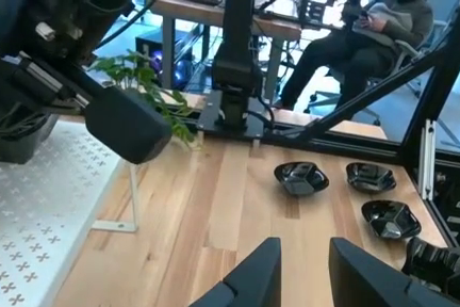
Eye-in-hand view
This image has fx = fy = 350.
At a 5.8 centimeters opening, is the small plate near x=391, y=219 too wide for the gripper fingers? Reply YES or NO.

YES.

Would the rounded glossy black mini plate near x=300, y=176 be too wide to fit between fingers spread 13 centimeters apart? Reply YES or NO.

NO.

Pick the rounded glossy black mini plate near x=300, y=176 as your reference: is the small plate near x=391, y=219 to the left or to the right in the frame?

Right.

